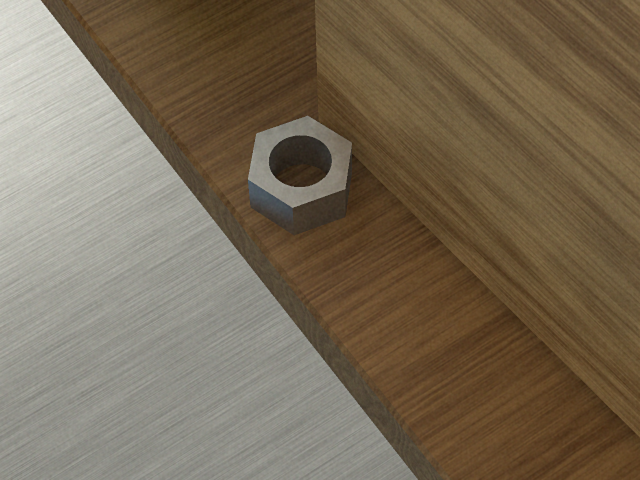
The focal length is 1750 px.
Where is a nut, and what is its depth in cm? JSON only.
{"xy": [298, 150], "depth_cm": 70.4}
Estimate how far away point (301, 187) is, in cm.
68.2
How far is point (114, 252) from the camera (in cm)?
151.1
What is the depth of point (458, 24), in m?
0.57
